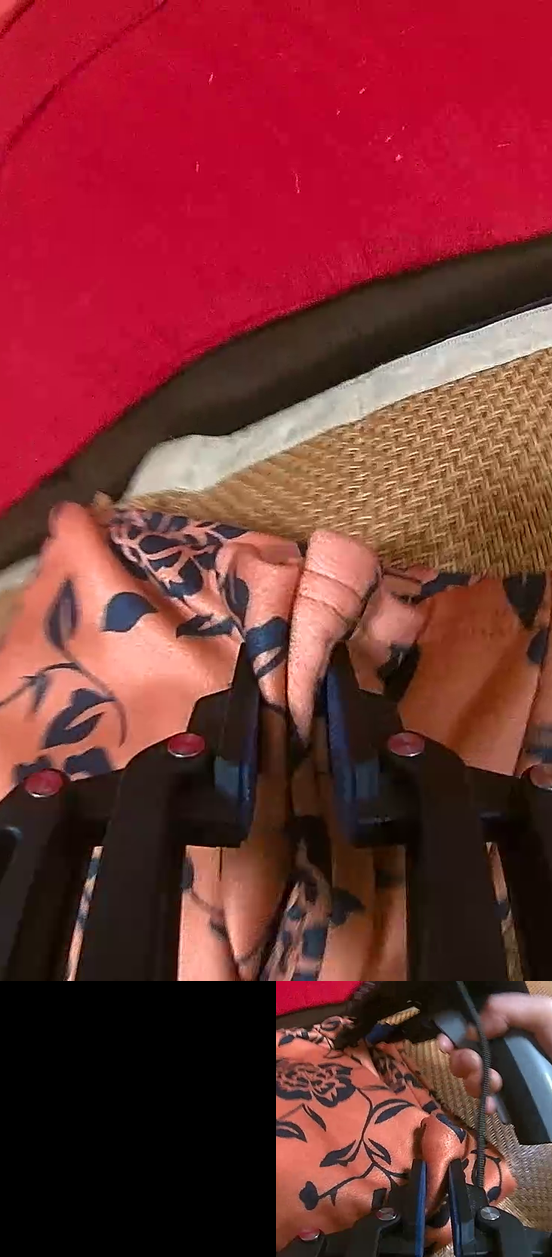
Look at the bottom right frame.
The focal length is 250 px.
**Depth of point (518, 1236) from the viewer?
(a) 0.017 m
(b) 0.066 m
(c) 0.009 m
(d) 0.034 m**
b

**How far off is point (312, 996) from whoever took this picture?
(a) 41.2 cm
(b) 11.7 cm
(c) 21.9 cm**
a

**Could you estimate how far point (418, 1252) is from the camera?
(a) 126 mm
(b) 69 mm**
b

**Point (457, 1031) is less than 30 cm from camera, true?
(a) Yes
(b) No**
a

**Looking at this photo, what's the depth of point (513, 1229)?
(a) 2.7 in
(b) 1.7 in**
a

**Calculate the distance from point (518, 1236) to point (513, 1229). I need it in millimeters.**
4 mm

